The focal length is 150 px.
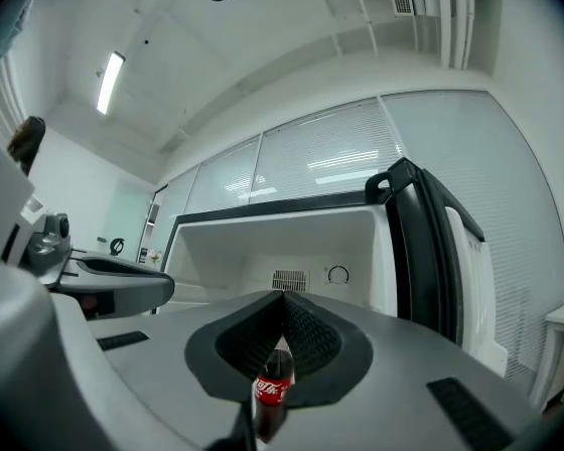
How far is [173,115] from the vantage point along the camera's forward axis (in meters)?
2.072

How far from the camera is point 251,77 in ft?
5.331

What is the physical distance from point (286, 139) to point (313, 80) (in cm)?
96.9

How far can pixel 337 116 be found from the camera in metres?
0.983

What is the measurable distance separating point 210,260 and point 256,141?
139.6cm

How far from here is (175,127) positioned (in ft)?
7.662

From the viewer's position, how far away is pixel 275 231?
23.9 centimetres

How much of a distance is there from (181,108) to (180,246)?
10.204 feet

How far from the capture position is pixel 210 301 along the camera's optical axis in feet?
1.177

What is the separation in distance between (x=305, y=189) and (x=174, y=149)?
12.232ft

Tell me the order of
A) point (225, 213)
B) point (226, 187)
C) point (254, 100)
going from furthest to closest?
point (254, 100) > point (226, 187) > point (225, 213)

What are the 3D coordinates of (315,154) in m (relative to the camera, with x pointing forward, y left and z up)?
(0.988, -0.240, 0.503)

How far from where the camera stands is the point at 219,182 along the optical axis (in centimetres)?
149.9

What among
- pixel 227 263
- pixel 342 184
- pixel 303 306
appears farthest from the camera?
pixel 342 184

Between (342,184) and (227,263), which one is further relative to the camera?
(342,184)

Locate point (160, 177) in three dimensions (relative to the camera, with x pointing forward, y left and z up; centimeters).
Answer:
(294.4, 291.0, 108.9)

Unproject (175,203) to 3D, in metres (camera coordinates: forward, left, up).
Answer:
(1.951, 1.565, 0.296)

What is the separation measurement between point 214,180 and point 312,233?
1645 mm

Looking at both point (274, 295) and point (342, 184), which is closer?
point (274, 295)

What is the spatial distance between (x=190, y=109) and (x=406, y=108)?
3.091m

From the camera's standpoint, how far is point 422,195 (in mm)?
101

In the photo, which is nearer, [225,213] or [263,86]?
[225,213]

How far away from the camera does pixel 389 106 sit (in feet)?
2.530
